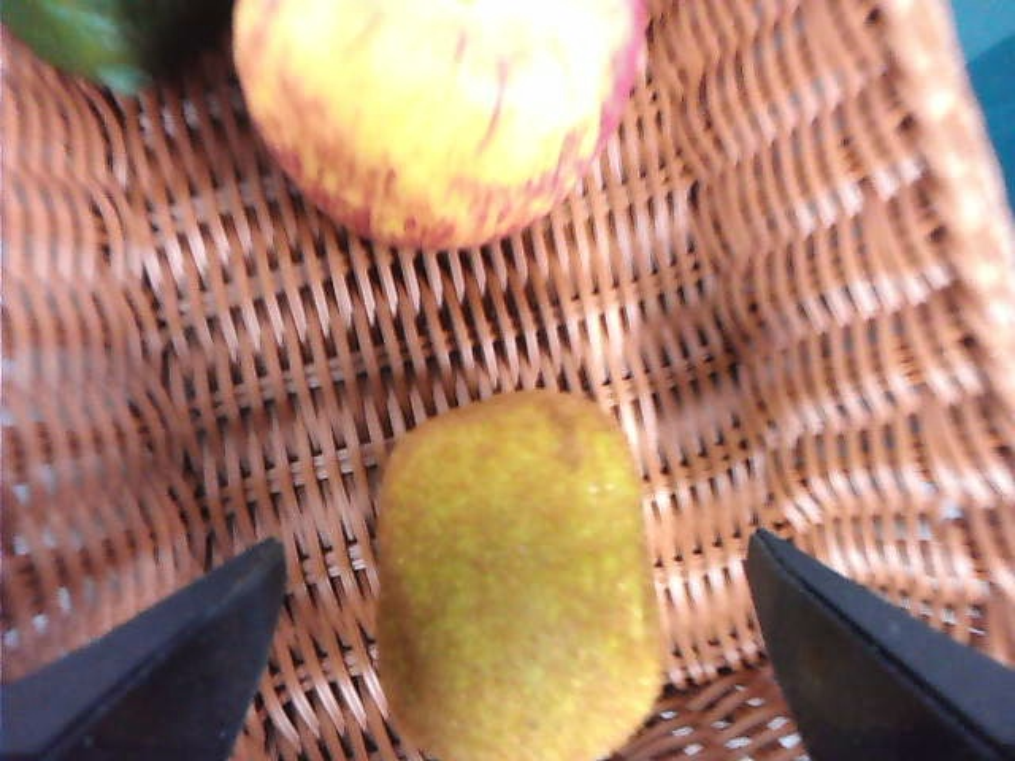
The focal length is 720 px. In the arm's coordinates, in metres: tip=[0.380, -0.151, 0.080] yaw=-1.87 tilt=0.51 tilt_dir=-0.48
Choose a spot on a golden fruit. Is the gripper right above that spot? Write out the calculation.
Golden fruit: at (517, 579)
Going straight down, the gripper lands at: (525, 554)
Offset right in the picture ≈ -0.002 m
Offset up in the picture ≈ -0.004 m
Picture right, in the arm's axes = (cos(yaw), sin(yaw)) = (cos(-1.87), sin(-1.87)) = (-0.295, -0.956)
Picture up, in the arm's axes = (-sin(yaw), cos(yaw)) = (0.956, -0.295)
Move = offset right * picture right + offset up * picture up = -0.002 * (-0.295, -0.956) + (-0.004) * (0.956, -0.295) = (-0.003, 0.003) m
New position = tip + move = (0.380, -0.151) + (-0.003, 0.003) = (0.377, -0.148) m
Distance to move = sqrt((-0.003)^2 + 0.003^2) = 0.004 m
Lined up (within 0.02 m)? 0.004 < 0.02, so yes
